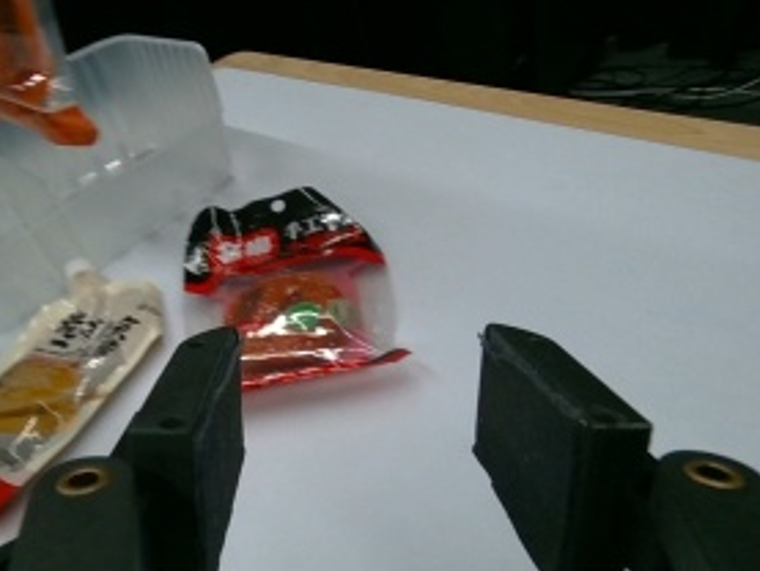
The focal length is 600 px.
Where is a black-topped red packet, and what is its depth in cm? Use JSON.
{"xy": [281, 256], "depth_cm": 33.9}
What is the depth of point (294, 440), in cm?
26.0
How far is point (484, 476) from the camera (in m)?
0.229
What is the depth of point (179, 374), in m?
0.087
